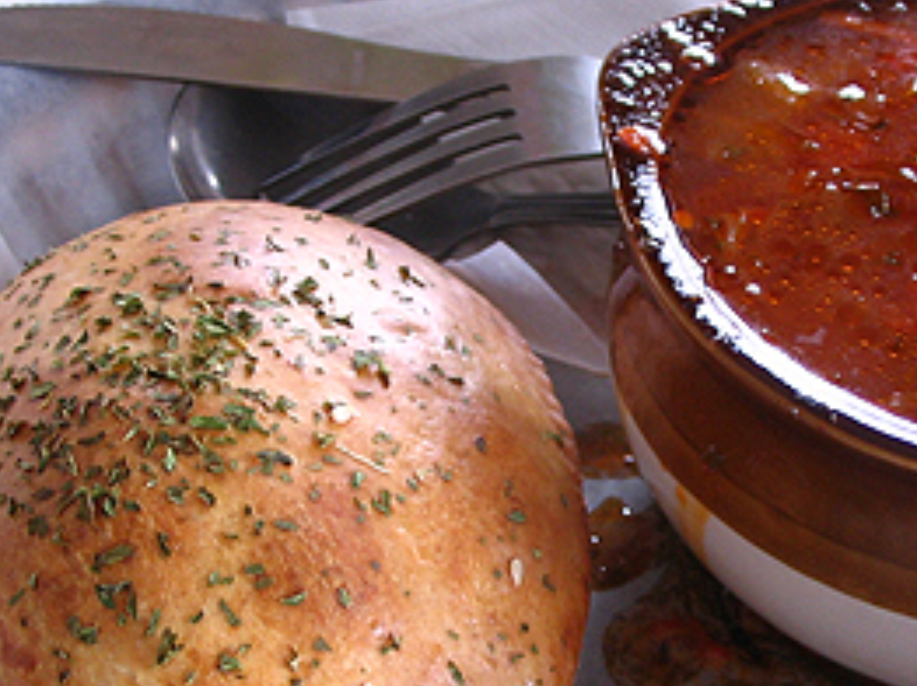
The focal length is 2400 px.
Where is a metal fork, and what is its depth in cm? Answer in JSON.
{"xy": [456, 141], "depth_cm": 41.8}
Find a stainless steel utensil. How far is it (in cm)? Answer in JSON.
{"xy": [194, 54], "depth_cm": 42.9}
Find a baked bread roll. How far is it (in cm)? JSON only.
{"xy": [246, 575], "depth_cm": 31.3}
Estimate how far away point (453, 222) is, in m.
0.442
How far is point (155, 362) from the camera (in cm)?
33.2
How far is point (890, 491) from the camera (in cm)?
31.0
